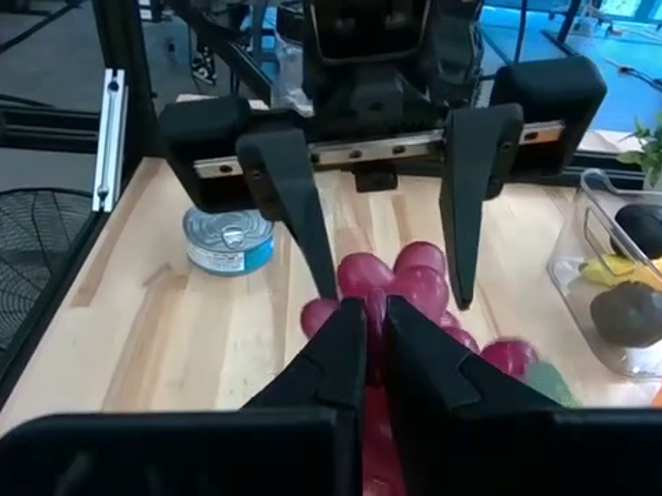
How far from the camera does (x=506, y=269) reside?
1.506 ft

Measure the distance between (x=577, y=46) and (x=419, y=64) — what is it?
15.279ft

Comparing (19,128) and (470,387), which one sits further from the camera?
(19,128)

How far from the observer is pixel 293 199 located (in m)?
0.180

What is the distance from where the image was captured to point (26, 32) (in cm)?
301.8

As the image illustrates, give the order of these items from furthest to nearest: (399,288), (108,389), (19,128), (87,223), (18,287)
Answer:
(18,287) → (19,128) → (87,223) → (108,389) → (399,288)

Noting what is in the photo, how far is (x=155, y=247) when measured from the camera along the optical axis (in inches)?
17.03

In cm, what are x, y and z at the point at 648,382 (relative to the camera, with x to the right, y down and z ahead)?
(26.5, 11.2, 36.7)

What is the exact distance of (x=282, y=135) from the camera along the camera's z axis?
17.9 centimetres

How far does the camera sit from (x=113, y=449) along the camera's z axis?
3.4cm

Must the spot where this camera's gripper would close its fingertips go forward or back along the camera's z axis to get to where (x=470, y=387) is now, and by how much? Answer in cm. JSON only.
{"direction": "back", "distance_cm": 4.6}

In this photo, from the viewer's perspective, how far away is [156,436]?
3.4cm

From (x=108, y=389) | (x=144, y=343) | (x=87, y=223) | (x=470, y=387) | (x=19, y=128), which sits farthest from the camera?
(x=19, y=128)

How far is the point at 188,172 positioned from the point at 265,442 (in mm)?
189

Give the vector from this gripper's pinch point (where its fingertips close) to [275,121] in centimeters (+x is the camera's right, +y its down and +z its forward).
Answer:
(-3.6, -7.2, 8.4)

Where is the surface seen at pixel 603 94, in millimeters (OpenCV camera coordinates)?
(109, -61, 176)

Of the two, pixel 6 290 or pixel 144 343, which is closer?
pixel 144 343

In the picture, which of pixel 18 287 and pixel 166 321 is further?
pixel 18 287

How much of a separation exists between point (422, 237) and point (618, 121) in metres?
3.103

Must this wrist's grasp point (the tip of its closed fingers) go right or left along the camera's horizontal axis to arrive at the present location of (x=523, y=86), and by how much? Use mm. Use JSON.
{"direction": "right", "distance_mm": 65}

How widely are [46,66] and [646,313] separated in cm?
324.9

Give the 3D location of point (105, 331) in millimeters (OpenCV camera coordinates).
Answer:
(-178, 66, 356)

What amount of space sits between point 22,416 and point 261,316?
0.176 meters

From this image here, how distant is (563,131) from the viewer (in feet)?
0.648

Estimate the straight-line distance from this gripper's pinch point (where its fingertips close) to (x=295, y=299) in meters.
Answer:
0.296

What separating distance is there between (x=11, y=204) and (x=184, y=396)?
823 mm

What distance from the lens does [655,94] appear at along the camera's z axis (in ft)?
10.889
